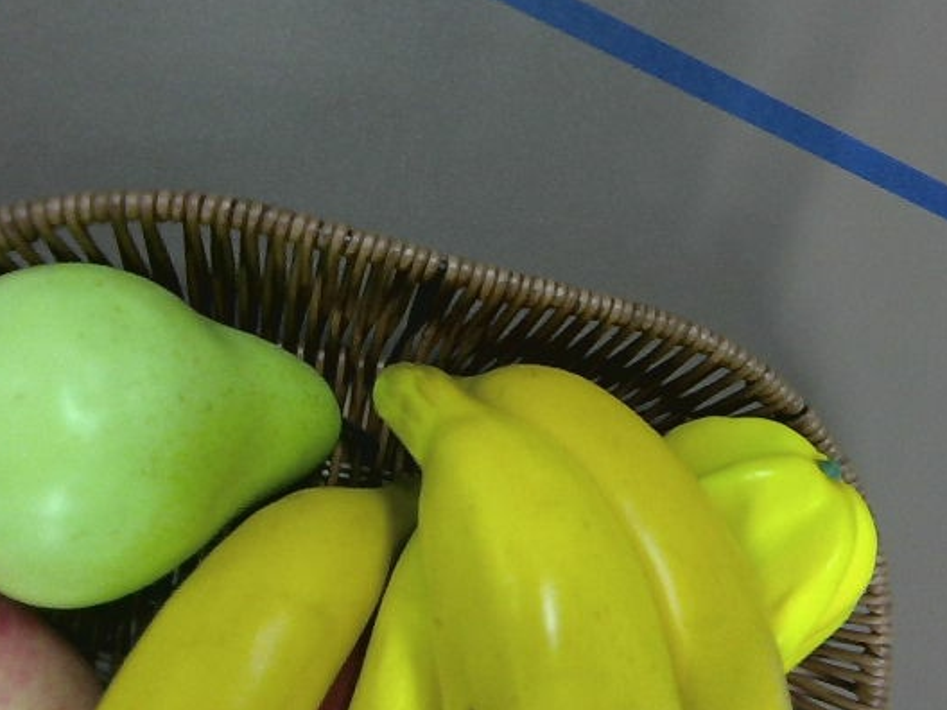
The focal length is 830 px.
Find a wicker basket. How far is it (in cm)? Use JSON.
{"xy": [356, 302], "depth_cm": 21.1}
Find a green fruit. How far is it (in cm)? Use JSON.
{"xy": [104, 424], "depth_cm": 15.3}
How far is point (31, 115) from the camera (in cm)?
21.3
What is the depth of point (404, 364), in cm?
18.6
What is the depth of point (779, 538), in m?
0.19
